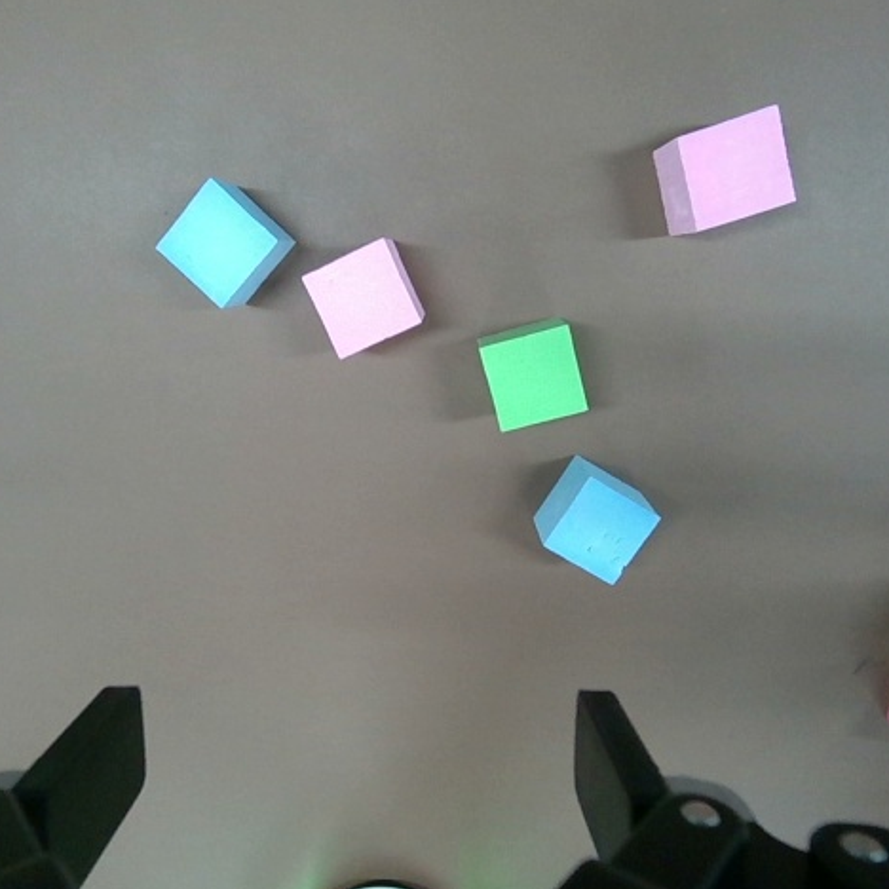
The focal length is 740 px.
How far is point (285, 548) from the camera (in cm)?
60.2
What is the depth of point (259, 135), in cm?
52.1
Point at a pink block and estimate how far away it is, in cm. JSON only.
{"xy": [726, 171], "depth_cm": 45.4}
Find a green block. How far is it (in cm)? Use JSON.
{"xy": [532, 369], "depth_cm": 49.1}
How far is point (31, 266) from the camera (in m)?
0.554
